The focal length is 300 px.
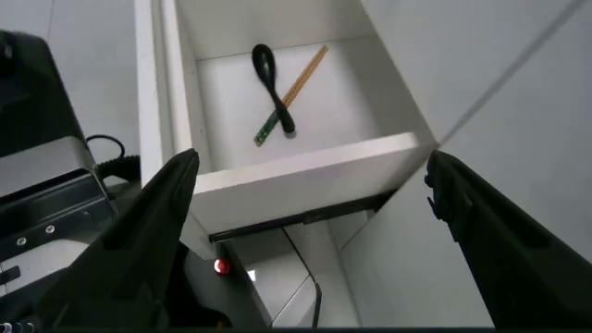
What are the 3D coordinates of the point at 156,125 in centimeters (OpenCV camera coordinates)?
(-11.4, -3.5, 25.6)

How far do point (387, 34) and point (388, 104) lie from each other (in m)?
0.192

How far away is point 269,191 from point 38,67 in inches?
14.66

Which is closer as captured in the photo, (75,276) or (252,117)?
(75,276)

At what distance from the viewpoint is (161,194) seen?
9.3cm

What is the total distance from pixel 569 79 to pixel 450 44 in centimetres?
8.7

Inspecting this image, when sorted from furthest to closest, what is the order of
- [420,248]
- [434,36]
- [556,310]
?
[420,248]
[434,36]
[556,310]

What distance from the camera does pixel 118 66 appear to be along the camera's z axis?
978mm

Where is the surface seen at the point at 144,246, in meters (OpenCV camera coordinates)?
(-0.038, 0.021, 0.078)

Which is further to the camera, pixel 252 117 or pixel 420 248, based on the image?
pixel 252 117

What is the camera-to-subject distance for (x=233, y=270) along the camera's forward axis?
1.608ft

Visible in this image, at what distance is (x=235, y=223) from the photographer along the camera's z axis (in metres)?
0.370

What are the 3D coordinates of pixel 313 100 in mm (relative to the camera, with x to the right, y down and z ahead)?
(34, -105, 483)

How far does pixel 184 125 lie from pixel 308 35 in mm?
320

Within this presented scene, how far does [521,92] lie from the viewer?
0.173 meters

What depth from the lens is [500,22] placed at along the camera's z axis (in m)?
0.175

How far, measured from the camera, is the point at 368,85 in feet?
1.615

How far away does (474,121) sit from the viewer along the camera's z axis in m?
0.213

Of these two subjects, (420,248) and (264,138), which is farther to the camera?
(264,138)

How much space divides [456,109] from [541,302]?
0.190 metres

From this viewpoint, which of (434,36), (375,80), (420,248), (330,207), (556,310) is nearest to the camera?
(556,310)

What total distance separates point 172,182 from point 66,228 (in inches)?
12.89

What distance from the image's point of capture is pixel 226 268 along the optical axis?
1.597 feet
